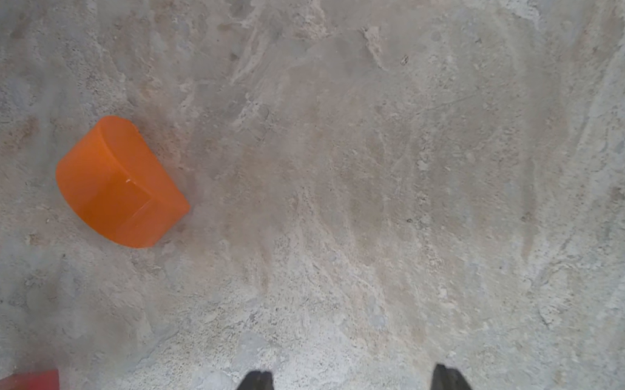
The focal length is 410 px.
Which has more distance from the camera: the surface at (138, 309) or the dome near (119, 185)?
surface at (138, 309)
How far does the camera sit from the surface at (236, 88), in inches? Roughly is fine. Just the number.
9
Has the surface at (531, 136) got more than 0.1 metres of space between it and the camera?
yes
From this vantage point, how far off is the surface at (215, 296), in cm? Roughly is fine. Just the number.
23
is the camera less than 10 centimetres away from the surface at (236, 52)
no
